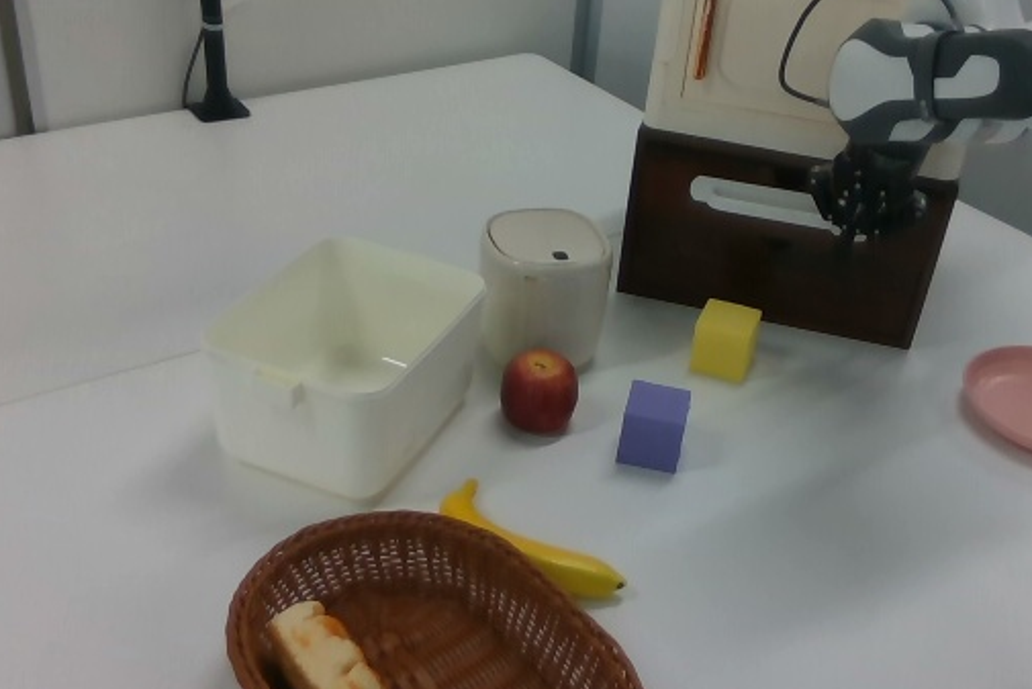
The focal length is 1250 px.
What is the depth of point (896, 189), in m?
1.240
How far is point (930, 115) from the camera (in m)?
0.939
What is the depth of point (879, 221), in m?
1.283
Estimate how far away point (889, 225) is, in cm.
127.2
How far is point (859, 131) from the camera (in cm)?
103.1
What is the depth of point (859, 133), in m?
1.034
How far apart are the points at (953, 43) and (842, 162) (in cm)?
32.7
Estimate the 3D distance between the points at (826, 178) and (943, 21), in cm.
23.0
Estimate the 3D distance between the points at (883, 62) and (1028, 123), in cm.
15.2
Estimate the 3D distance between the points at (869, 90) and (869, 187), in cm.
26.1
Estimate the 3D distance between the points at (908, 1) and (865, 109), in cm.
14.8
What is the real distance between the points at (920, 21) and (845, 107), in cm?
12.7
